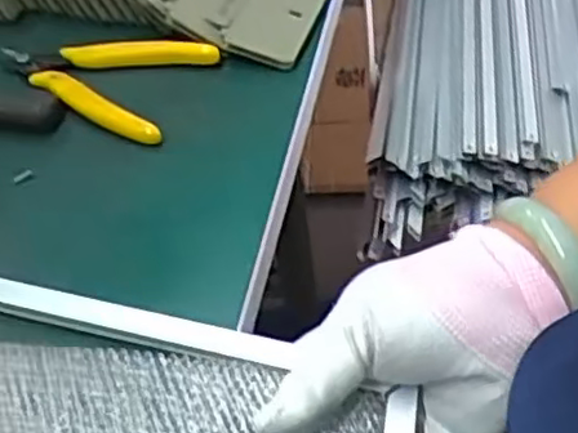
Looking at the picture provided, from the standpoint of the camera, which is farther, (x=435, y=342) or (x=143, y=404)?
(x=143, y=404)

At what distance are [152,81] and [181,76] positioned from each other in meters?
0.016

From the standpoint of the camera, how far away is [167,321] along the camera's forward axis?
13.89 inches

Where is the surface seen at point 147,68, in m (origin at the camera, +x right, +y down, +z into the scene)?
(-0.079, -0.084, 0.487)

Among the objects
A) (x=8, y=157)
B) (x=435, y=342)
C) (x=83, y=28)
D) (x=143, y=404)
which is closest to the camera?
(x=435, y=342)

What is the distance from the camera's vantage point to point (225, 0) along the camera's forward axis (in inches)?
19.67

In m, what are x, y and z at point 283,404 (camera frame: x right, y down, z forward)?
(-0.001, 0.070, 0.308)

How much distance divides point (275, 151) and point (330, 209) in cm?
94.9

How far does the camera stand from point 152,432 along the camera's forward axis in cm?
33.0

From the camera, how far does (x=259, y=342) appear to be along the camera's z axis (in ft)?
1.122

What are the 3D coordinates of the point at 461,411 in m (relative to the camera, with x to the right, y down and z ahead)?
(0.067, 0.076, 0.311)

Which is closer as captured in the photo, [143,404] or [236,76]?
[143,404]

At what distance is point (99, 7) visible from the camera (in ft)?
1.665

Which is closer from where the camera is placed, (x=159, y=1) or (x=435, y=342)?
(x=435, y=342)

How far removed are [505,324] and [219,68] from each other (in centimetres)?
25.1

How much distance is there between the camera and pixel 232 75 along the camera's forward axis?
0.480m

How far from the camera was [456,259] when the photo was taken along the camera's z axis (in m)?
0.315

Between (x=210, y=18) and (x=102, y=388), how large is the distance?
0.234 m

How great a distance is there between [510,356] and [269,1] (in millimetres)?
287

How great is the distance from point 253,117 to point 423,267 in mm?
174

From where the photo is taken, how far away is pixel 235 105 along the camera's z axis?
0.468 meters

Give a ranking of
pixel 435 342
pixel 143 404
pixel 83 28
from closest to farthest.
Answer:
1. pixel 435 342
2. pixel 143 404
3. pixel 83 28

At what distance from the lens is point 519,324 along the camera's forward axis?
301 millimetres
